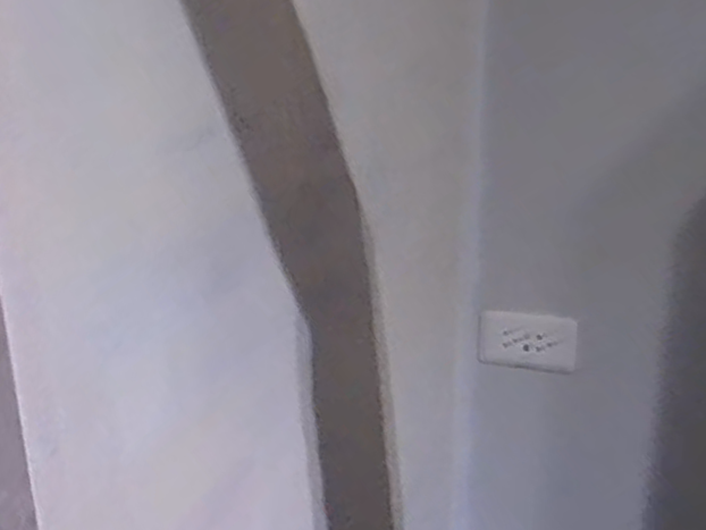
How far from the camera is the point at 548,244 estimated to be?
3.048ft

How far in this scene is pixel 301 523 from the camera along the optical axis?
543 millimetres

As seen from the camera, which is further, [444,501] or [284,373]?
[444,501]

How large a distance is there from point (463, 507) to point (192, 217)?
0.84 meters

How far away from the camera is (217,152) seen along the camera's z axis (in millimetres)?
385

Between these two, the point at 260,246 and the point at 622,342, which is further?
the point at 622,342

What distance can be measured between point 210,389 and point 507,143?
57.9cm

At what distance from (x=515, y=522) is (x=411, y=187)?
0.50 metres

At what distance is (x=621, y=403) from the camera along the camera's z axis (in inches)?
38.29

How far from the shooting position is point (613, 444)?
1.00 metres

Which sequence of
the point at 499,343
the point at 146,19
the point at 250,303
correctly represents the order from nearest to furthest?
the point at 146,19, the point at 250,303, the point at 499,343

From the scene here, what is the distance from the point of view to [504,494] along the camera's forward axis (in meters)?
1.08

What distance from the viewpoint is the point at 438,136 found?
0.91 m

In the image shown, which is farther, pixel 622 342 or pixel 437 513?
pixel 437 513

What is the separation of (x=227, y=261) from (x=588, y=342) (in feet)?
2.19

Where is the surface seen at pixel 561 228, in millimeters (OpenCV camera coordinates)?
(245, -43, 911)

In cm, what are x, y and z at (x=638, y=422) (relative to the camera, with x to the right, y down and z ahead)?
(35.5, 19.7, 97.2)

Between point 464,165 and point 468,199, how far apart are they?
4.5 centimetres

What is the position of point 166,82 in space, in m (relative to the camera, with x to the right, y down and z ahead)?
(-0.085, -0.083, 0.339)

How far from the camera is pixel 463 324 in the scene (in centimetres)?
101.0

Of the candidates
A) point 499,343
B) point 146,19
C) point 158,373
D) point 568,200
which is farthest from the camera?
point 499,343

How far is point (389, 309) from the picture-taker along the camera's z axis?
3.355ft

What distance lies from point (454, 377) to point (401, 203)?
0.26 m
